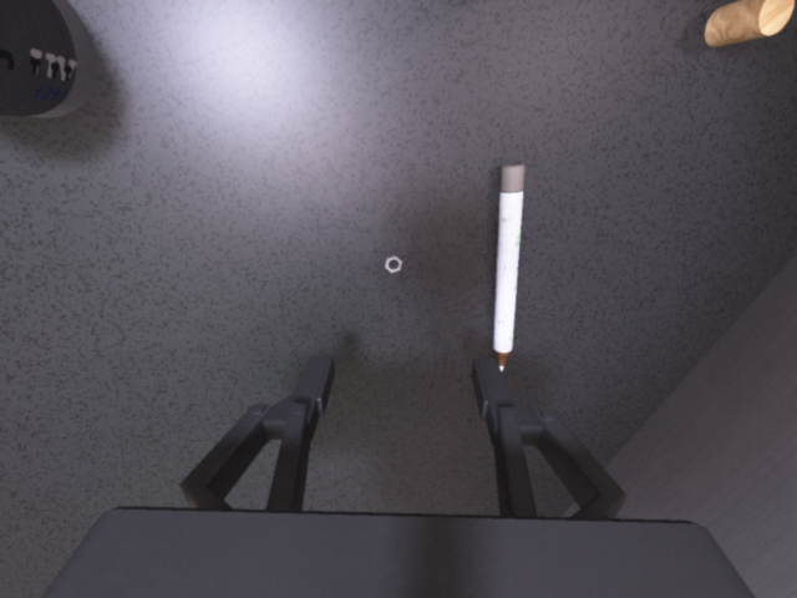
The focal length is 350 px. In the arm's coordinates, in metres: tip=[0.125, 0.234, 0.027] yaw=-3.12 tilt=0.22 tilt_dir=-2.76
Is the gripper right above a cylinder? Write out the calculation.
Cylinder: pixel (747, 20)
Spot straight below the gripper: (380, 299)
Offset right in the image ≈ 0.188 m
Offset up in the image ≈ 0.153 m
Image right, in the arm's axes = (cos(yaw), sin(yaw)) = (cos(-3.12), sin(-3.12)) = (-1.000, -0.022)
Image up, in the arm's axes = (-sin(yaw), cos(yaw)) = (0.022, -1.000)
Move = offset right × image right + offset up × image up = 0.188 × (-1.000, -0.022) + 0.153 × (0.022, -1.000) = (-0.185, -0.157) m
Goal = tip + move = (0.125, 0.234) + (-0.185, -0.157) = (-0.060, 0.077) m
Length of the move = √((-0.185)² + (-0.157)²) = 0.243 m
Lined up (within 0.02 m)? 0.243 ≥ 0.02, so no
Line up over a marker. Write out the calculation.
Marker: pixel (507, 257)
Spot straight below the gripper: (380, 299)
Offset right in the image ≈ 0.080 m
Offset up in the image ≈ 0.029 m
Image right, in the arm's axes = (cos(yaw), sin(yaw)) = (cos(-3.12), sin(-3.12)) = (-1.000, -0.022)
Image up, in the arm's axes = (-sin(yaw), cos(yaw)) = (0.022, -1.000)
Move = offset right × image right + offset up × image up = 0.080 × (-1.000, -0.022) + 0.029 × (0.022, -1.000) = (-0.079, -0.031) m
Goal = tip + move = (0.125, 0.234) + (-0.079, -0.031) = (0.046, 0.203) m
Length of the move = √((-0.079)² + (-0.031)²) = 0.085 m
Lined up to begin with (within 0.02 m)? 0.085 ≥ 0.02, so no
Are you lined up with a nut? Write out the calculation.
Nut: pixel (392, 268)
Spot straight below the gripper: (380, 299)
Offset right in the image ≈ 0.007 m
Offset up in the image ≈ 0.023 m
Image right, in the arm's axes = (cos(yaw), sin(yaw)) = (cos(-3.12), sin(-3.12)) = (-1.000, -0.022)
Image up, in the arm's axes = (-sin(yaw), cos(yaw)) = (0.022, -1.000)
Move = offset right × image right + offset up × image up = 0.007 × (-1.000, -0.022) + 0.023 × (0.022, -1.000) = (-0.006, -0.023) m
Goal = tip + move = (0.125, 0.234) + (-0.006, -0.023) = (0.119, 0.211) m
Length of the move = √((-0.006)² + (-0.023)²) = 0.024 m
Lined up (within 0.02 m)? 0.024 ≥ 0.02, so no
